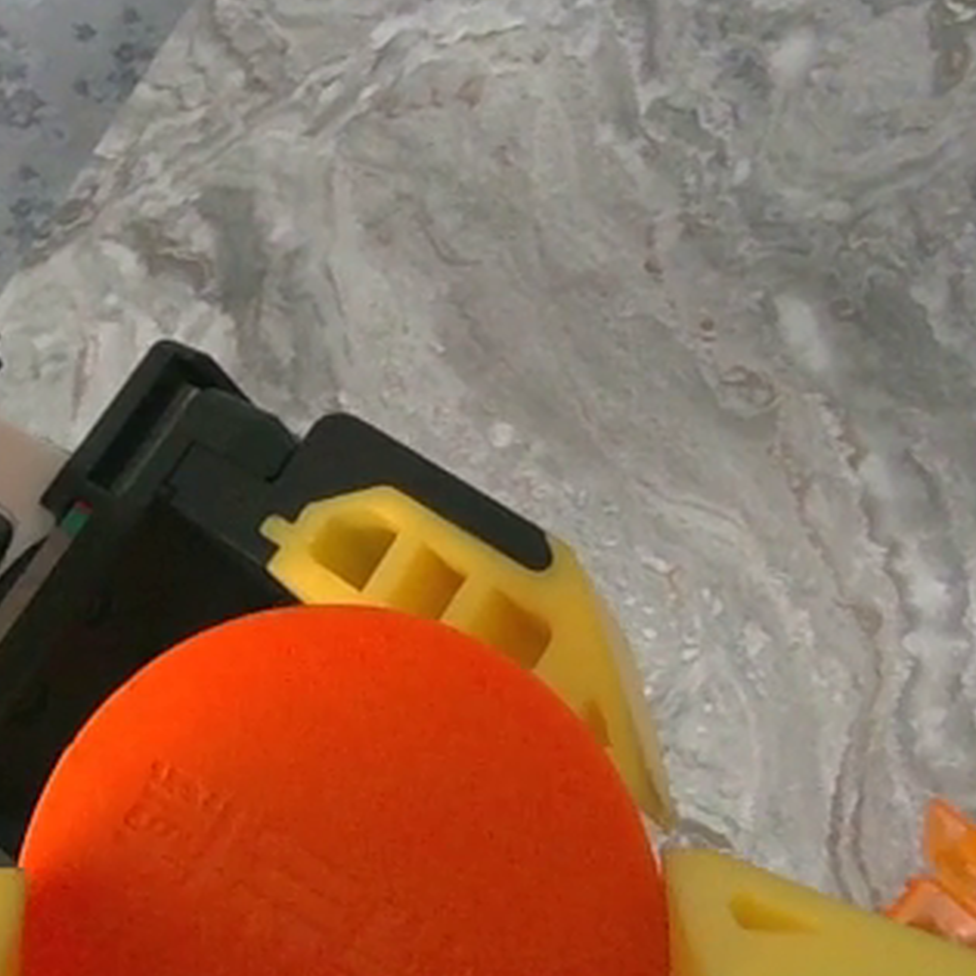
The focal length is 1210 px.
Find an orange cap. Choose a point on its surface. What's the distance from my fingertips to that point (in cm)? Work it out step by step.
Where the fingertips would meet: pixel (340, 930), depth ≈ 9.3 cm
Orange cap: pixel (345, 934), depth ≈ 8.5 cm
Ahead = object depth - fingertip depth = 8.5 - 9.3 = -0.8 cm
Right of the fingertips ≈ 0.0 cm
Down from the fingertips ≈ -0.3 cm
Distance = √(ahead² + right² + down²) = √((-0.8)² + 0.0² + (-0.3)²) = 0.9 cm
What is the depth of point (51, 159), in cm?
76.1
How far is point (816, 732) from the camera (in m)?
0.355
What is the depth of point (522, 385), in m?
0.462
